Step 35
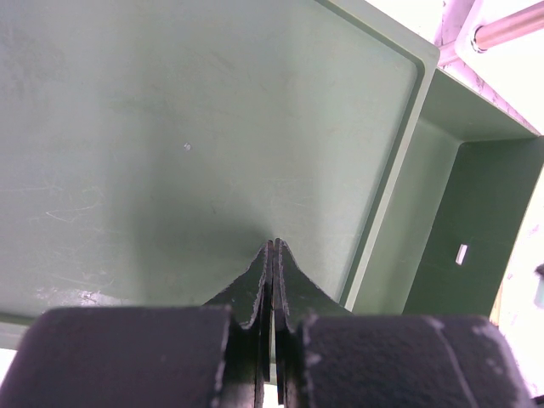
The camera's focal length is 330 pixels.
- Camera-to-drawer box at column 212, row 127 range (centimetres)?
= 13.7
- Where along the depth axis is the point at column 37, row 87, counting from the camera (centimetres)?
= 11.5
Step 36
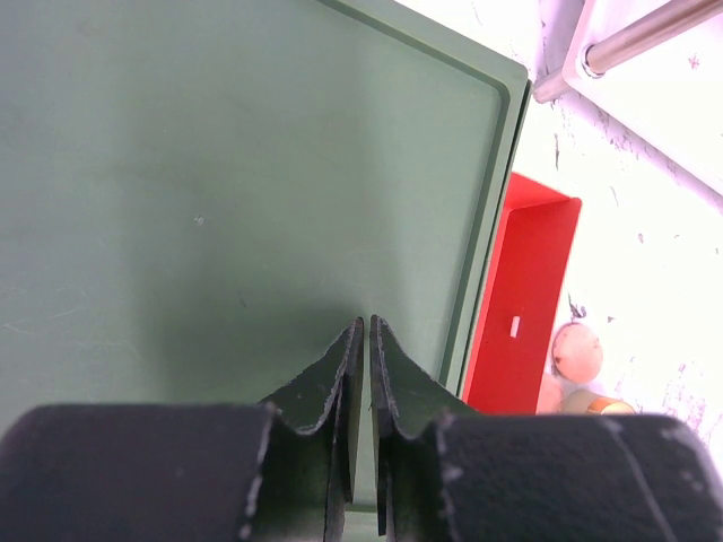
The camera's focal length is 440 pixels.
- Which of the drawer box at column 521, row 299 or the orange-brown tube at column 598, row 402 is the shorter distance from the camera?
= drawer box
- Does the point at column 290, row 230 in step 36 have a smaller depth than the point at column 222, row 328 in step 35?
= No.
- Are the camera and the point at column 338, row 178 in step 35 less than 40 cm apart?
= Yes.
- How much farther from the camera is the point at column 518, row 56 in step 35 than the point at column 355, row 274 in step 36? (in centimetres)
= 24.6
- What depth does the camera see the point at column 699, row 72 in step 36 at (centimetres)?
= 43.2
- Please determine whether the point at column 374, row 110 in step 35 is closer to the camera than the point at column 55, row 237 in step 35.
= No.
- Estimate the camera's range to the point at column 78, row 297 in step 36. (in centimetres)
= 12.0
